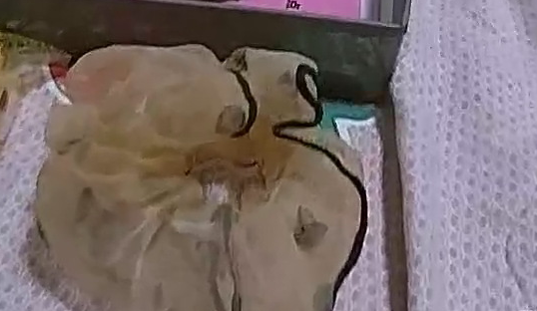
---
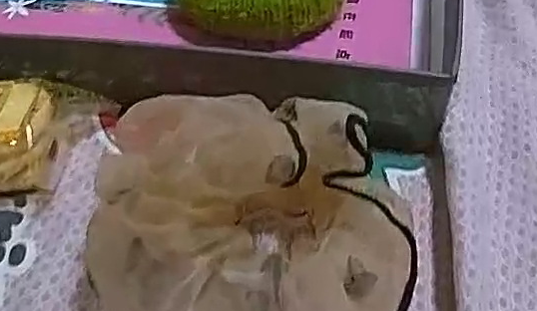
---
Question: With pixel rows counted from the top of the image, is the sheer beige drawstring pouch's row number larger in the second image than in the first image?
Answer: yes

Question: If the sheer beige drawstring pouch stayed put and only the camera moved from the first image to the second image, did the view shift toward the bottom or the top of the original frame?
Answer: the top

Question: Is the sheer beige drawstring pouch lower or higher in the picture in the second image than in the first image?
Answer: lower

